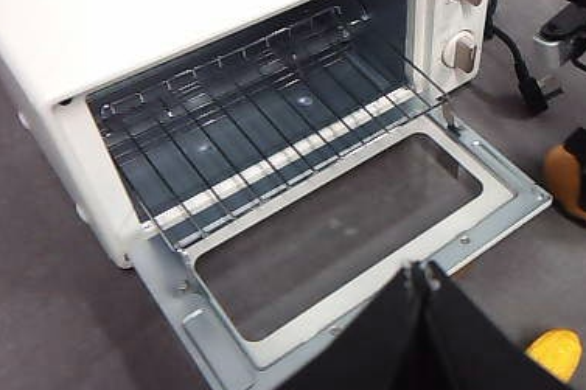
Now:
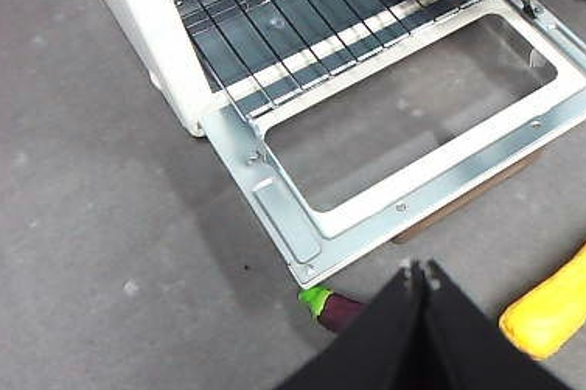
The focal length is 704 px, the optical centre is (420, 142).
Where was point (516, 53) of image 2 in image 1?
[444, 169]
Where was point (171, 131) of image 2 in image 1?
[98, 264]
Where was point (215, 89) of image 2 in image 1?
[143, 219]
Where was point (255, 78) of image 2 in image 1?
[184, 206]
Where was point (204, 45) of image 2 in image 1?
[132, 175]
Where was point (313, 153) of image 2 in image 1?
[244, 278]
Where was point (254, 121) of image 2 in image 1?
[183, 251]
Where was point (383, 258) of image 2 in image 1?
hidden
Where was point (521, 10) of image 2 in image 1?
[445, 128]
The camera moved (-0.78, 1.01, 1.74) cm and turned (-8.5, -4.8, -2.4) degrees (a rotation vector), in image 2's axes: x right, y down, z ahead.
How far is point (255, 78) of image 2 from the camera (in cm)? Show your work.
In image 1: (184, 206)
Lens distortion: small
Corrected for the turn = (184, 206) rotated by (8.5, 4.8, 2.4) degrees = (248, 93)
Shift in y = 93 - 78 = 15 px
Pixels from centre = 93 - 142 = -49 px
Depth = (focal length * move down - pixels from centre * move ahead) / shift = (704 * 1.01 - (-49) * 1.74) / 15 = (711.04 - (-85.26)) / 15 = 796.3 / 15 = 53.1 cm
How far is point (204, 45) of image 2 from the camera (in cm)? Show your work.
In image 1: (132, 175)
Lens distortion: small
Corrected for the turn = (132, 175) rotated by (8.5, 4.8, 2.4) degrees = (199, 60)
Shift in y = 60 - 45 = 15 px
Pixels from centre = 60 - 142 = -82 px
Depth = (focal length * move down - pixels from centre * move ahead) / shift = (704 * 1.01 - (-82) * 1.74) / 15 = (711.04 - (-142.68)) / 15 = 853.72 / 15 = 56.9 cm
